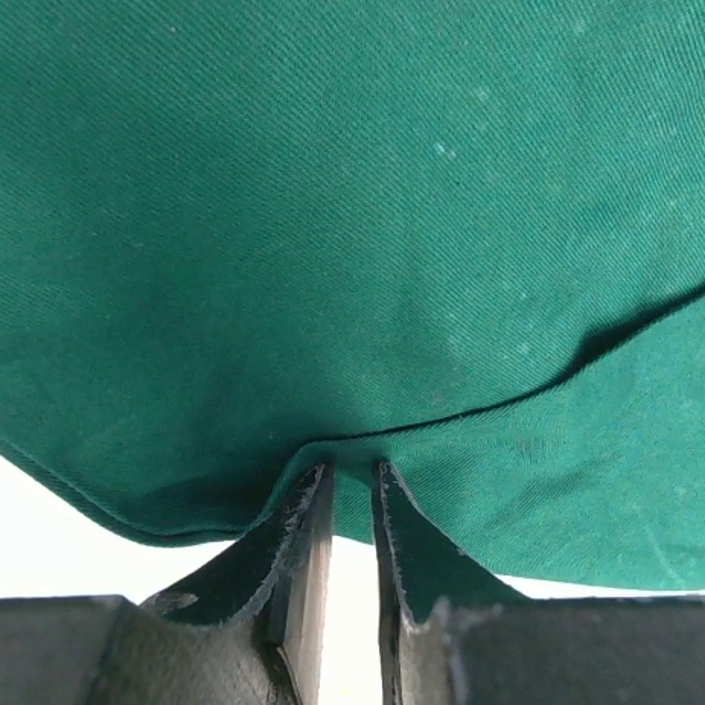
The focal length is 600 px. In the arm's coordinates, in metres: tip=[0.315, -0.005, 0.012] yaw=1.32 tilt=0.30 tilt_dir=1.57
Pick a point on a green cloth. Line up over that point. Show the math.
Green cloth: at (209, 242)
Where the gripper would land: (353, 468)
Gap right in the picture ~ -0.021 m
Gap up in the picture ~ 0.068 m
Picture right, in the arm's axes = (cos(yaw), sin(yaw)) = (cos(1.32), sin(1.32)) = (0.248, 0.969)
Picture up, in the arm's axes = (-sin(yaw), cos(yaw)) = (-0.969, 0.248)
Move = gap right * picture right + gap up * picture up = -0.021 * (0.248, 0.969) + 0.068 * (-0.969, 0.248) = (-0.071, -0.003) m
Goal = tip + move = (0.315, -0.005) + (-0.071, -0.003) = (0.244, -0.008) m
Length of the move = sqrt((-0.071)**2 + (-0.003)**2) = 0.071 m
Lined up to begin with (within 0.02 m)? 0.071 >= 0.02, so no
